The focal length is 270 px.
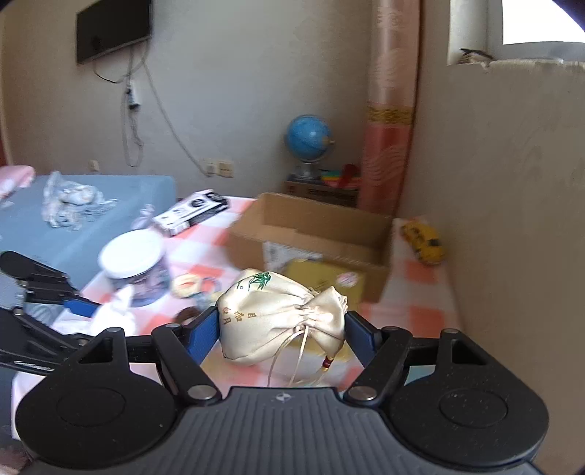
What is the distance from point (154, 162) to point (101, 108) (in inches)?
24.24

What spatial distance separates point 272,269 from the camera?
38.2cm

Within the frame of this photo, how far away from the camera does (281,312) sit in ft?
0.403

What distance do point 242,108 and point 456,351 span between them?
4.658 ft

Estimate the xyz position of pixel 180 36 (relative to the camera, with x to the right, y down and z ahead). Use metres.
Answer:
(-0.556, -1.148, 1.039)

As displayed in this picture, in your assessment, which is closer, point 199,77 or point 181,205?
point 181,205

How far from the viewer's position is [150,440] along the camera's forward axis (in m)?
0.037

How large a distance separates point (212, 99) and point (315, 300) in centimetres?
143.8

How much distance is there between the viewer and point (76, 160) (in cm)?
167.9

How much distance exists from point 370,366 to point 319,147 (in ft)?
3.754

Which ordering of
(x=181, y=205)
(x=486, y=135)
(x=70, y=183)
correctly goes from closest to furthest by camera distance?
(x=486, y=135), (x=181, y=205), (x=70, y=183)

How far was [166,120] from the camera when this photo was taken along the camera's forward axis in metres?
1.358

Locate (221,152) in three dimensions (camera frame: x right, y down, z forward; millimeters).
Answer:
(-352, -548, 1418)

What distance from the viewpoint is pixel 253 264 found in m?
0.390

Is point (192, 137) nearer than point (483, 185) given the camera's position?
No

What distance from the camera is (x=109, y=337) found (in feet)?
0.245

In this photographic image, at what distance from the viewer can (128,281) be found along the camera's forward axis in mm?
323

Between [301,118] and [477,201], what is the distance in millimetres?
934

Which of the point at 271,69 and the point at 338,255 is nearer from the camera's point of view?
the point at 338,255

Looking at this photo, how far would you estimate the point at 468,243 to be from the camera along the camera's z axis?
35.0 cm

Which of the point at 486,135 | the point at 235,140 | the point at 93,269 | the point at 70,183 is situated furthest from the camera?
the point at 235,140

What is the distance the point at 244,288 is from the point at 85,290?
39.6cm

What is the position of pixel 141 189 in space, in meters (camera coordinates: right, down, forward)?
(-0.513, -0.220, 0.864)
